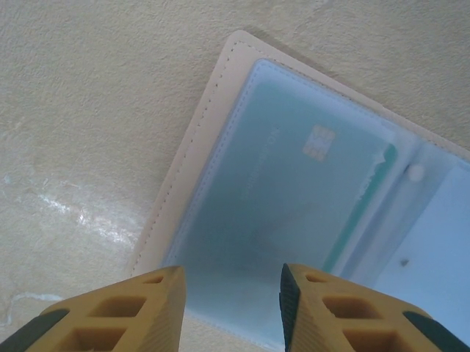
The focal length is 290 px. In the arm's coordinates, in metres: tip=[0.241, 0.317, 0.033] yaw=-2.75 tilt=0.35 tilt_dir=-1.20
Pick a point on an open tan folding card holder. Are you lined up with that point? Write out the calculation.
Open tan folding card holder: pixel (205, 138)
Going straight down, the gripper lands at: (235, 261)
Offset right in the image ≈ -0.011 m
Offset up in the image ≈ 0.045 m
Image right, in the arm's axes = (cos(yaw), sin(yaw)) = (cos(-2.75), sin(-2.75)) = (-0.924, -0.382)
Image up, in the arm's axes = (-sin(yaw), cos(yaw)) = (0.382, -0.924)
Move = offset right · image right + offset up · image up = -0.011 · (-0.924, -0.382) + 0.045 · (0.382, -0.924) = (0.027, -0.037) m
New position = tip + move = (0.241, 0.317) + (0.027, -0.037) = (0.268, 0.280) m
Length of the move = √(0.027² + (-0.037)²) = 0.046 m
Lined up (within 0.02 m)? 0.046 ≥ 0.02, so no
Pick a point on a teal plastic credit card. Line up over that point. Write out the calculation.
Teal plastic credit card: pixel (294, 191)
Going straight down, the gripper lands at: (235, 261)
Offset right in the image ≈ 0.021 m
Offset up in the image ≈ 0.026 m
Image right, in the arm's axes = (cos(yaw), sin(yaw)) = (cos(-2.75), sin(-2.75)) = (-0.924, -0.382)
Image up, in the arm's axes = (-sin(yaw), cos(yaw)) = (0.382, -0.924)
Move = offset right · image right + offset up · image up = 0.021 · (-0.924, -0.382) + 0.026 · (0.382, -0.924) = (-0.009, -0.032) m
New position = tip + move = (0.241, 0.317) + (-0.009, -0.032) = (0.232, 0.285) m
Length of the move = √((-0.009)² + (-0.032)²) = 0.033 m
Lined up before the move (within 0.02 m)? 0.033 ≥ 0.02, so no
